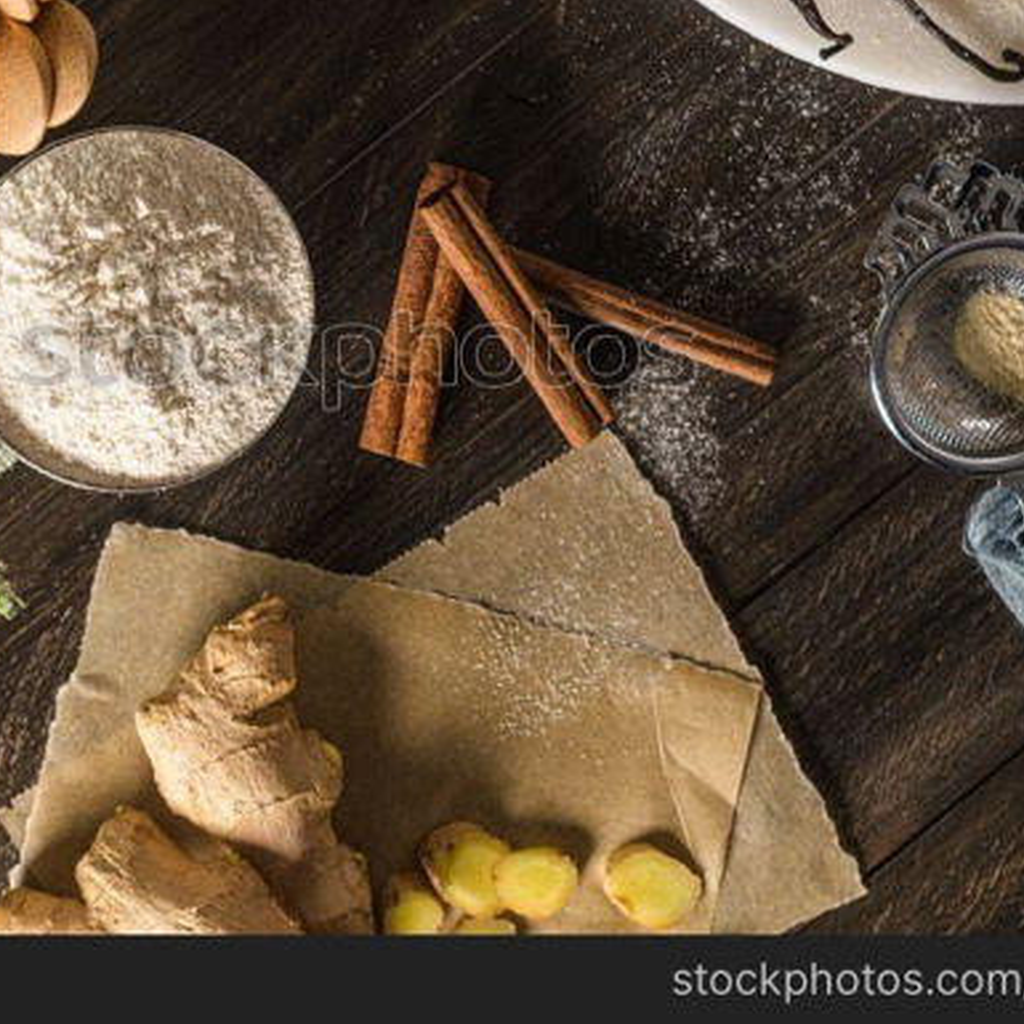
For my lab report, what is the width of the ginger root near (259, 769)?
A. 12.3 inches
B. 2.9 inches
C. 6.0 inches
B.
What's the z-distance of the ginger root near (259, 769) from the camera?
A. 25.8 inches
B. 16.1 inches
A.
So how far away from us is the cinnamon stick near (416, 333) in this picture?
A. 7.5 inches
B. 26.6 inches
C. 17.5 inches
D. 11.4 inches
B.
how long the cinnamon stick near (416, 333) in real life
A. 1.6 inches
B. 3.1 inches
B.
